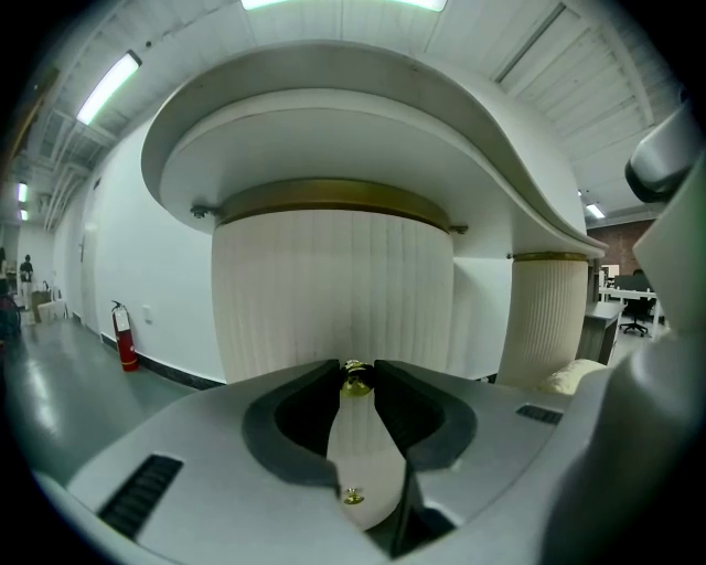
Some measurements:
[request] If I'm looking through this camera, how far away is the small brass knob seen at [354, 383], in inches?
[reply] Around 3.6 in
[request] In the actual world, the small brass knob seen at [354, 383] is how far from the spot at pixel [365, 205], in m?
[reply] Around 0.120 m
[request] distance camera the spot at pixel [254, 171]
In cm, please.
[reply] Around 10.1 cm
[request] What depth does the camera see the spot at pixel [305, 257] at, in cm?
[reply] Around 10.2 cm
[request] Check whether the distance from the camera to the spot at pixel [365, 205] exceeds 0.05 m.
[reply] Yes
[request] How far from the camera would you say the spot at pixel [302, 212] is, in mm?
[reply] Around 111 mm
